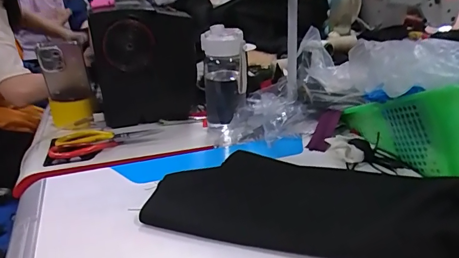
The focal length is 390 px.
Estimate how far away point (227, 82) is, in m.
0.654
